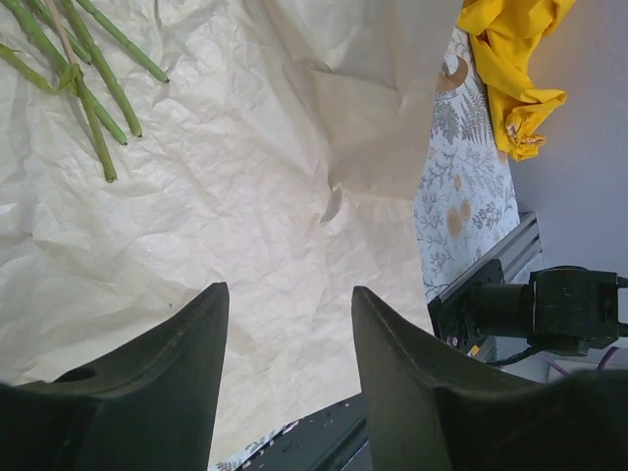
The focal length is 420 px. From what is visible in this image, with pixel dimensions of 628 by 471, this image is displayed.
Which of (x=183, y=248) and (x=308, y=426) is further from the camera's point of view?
(x=308, y=426)

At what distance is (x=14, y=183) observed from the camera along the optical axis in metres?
0.19

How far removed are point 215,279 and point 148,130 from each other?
0.326 ft

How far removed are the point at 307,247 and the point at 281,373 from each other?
96 mm

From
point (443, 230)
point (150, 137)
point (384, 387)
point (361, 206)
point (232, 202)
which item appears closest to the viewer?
point (384, 387)

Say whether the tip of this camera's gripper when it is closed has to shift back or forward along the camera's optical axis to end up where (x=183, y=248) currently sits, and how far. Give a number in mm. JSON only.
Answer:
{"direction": "forward", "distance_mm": 105}

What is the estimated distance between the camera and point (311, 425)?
1.045 ft

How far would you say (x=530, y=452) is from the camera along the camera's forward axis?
4.3 cm

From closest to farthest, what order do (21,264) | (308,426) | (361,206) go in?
(21,264)
(308,426)
(361,206)

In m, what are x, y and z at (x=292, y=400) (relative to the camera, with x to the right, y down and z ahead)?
(-0.015, 0.119, 0.300)

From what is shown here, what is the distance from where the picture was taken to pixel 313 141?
33.6 centimetres

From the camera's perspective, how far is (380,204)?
36.0cm

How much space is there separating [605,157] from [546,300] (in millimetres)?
366

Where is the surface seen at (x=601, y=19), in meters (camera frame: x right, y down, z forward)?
(0.412, -0.311, 0.618)

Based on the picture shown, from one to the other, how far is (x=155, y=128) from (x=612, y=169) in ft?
2.28

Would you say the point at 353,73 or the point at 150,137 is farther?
the point at 353,73

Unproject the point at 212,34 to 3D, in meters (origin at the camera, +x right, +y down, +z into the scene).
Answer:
(-0.065, -0.129, 0.268)

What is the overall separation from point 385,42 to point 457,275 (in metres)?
0.32

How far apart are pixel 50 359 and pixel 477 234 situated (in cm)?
51.5

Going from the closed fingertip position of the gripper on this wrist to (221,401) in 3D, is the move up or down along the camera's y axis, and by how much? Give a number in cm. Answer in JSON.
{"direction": "down", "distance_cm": 8.3}

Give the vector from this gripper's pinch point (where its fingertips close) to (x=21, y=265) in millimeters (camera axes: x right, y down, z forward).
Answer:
(-124, -7, 34)

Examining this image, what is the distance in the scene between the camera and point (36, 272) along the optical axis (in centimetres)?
18.6

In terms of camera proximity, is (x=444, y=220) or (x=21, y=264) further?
(x=444, y=220)

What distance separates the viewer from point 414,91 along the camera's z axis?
10.58 inches

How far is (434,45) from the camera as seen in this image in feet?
0.83

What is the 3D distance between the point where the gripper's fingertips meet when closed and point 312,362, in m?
0.18

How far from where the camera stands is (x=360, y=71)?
0.932ft
